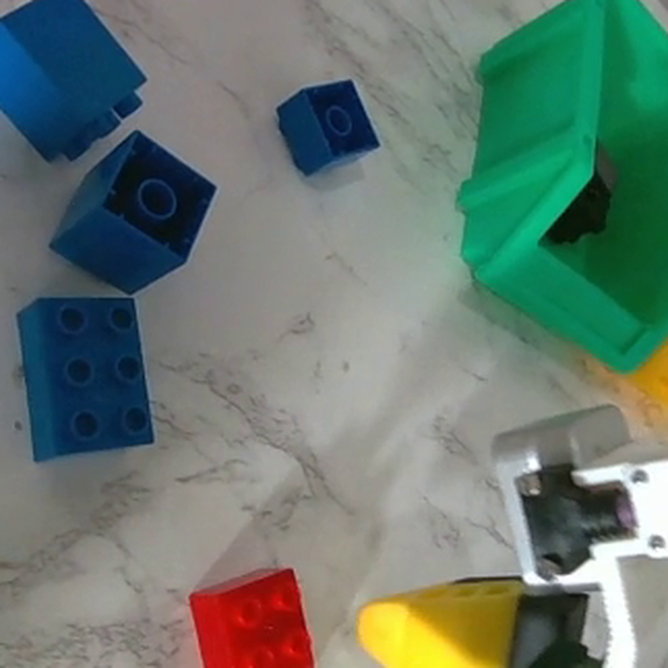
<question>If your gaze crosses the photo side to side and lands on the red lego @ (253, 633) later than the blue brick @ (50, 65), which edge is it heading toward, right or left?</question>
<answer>right</answer>
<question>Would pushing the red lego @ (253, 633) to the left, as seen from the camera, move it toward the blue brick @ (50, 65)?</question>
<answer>yes</answer>
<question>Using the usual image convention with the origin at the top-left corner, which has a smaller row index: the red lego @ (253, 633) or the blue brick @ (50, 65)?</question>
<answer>the blue brick</answer>
